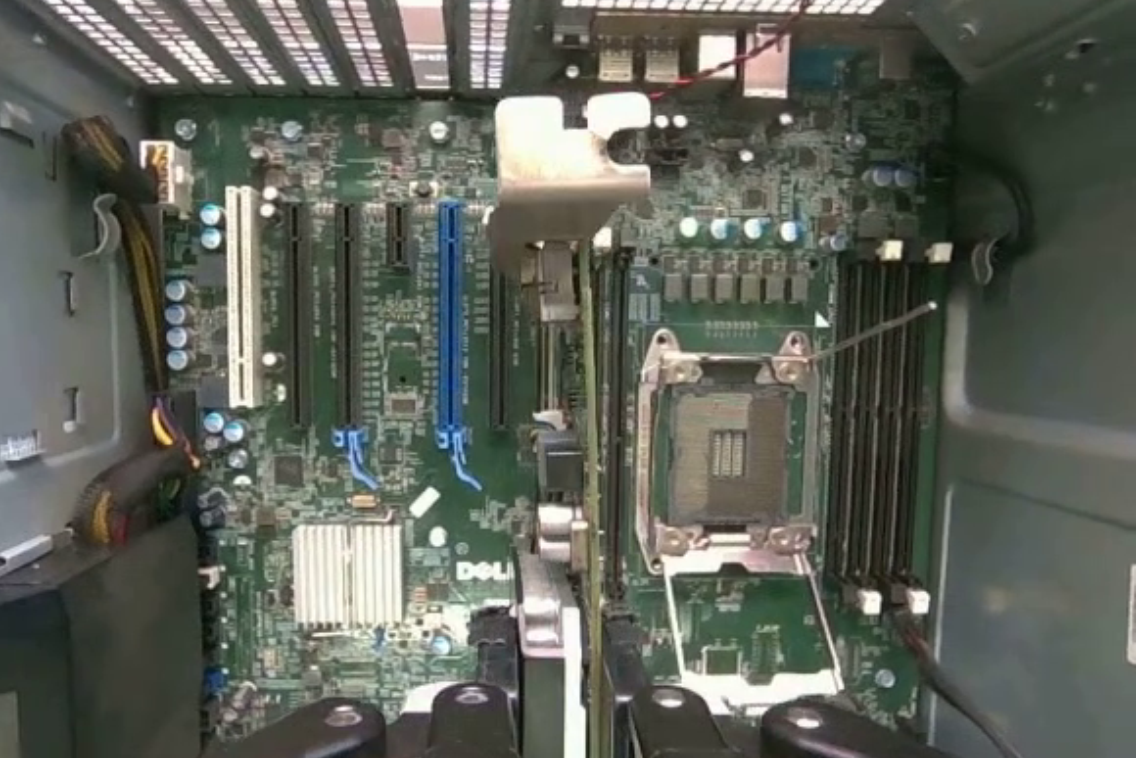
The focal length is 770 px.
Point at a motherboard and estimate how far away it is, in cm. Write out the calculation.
Pixel: (355, 347)
Opposite edges: (200, 404), (932, 384)
Span in the image = √((932 − 200)² + (404 − 384)²) = 732 px
Physical span ≈ 30.3 cm
Depth = focal length × physical span / span in the image = 770 × 30.3 / 732 = 31.9 cm
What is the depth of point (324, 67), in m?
0.274
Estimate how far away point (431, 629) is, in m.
0.323
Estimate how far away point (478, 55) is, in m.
0.262
